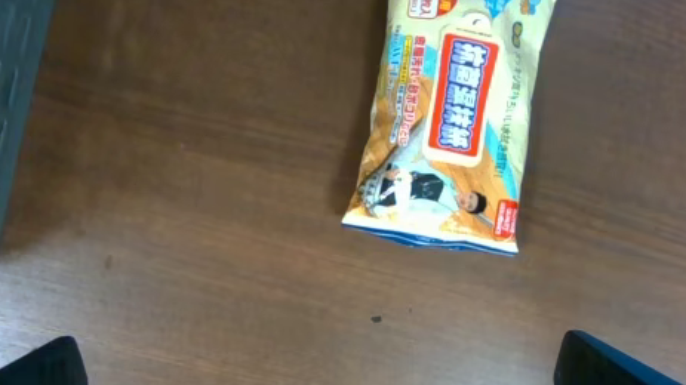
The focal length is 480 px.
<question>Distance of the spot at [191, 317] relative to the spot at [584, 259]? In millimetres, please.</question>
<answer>Taking depth into account, the spot at [584, 259] and the spot at [191, 317] are 319 millimetres apart.</answer>
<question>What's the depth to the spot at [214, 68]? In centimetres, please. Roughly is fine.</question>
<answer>Looking through the camera, the spot at [214, 68] is about 37 centimetres away.</answer>
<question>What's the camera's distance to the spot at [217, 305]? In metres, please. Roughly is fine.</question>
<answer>The depth of the spot at [217, 305] is 0.38 metres.</answer>
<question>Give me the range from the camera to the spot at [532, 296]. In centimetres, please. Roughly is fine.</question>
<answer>From where the picture was taken, the spot at [532, 296] is about 39 centimetres away.</answer>
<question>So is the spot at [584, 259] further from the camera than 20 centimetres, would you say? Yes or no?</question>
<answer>yes</answer>
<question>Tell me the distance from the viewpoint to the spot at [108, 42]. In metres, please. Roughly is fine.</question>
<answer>The estimated depth of the spot at [108, 42] from the camera is 0.37 metres.</answer>
